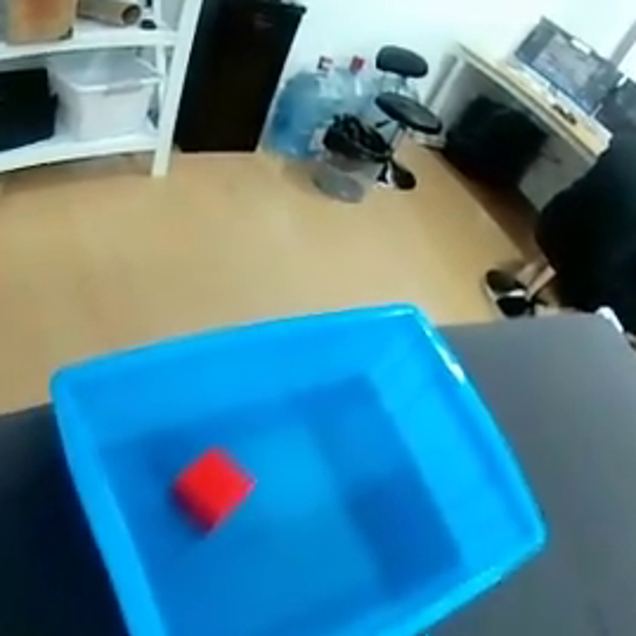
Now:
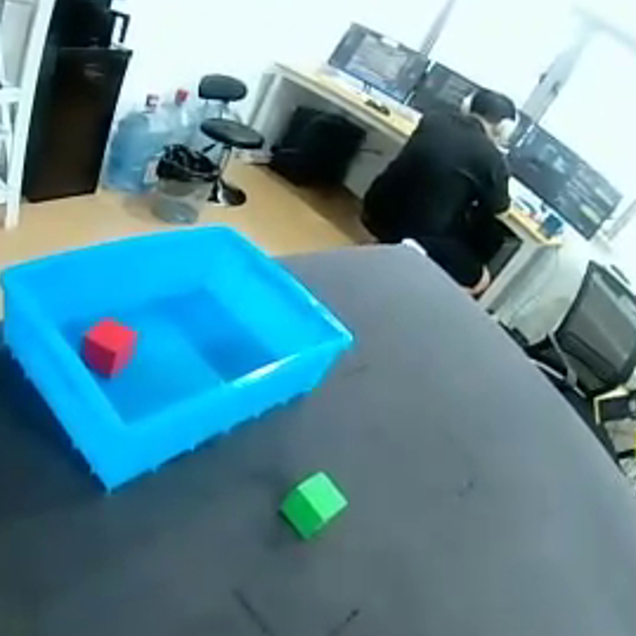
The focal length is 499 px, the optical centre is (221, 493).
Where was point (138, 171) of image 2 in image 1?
[304, 135]
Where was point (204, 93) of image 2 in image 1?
[382, 64]
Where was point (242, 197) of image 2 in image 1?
[411, 181]
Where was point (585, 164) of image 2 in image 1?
out of view
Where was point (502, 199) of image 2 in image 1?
out of view
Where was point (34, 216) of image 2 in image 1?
[184, 167]
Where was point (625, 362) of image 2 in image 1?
out of view
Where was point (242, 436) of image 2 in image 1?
out of view
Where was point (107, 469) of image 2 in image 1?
out of view
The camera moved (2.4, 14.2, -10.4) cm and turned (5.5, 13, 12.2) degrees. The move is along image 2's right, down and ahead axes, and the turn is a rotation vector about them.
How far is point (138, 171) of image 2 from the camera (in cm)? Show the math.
Same point in image 1: (304, 135)
Lens distortion: too large to triangulate
Depth by eye ≈ 179.4 cm
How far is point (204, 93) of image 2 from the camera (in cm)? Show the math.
Same point in image 1: (382, 64)
Lens distortion: too large to triangulate
Depth by eye ≈ 169.7 cm
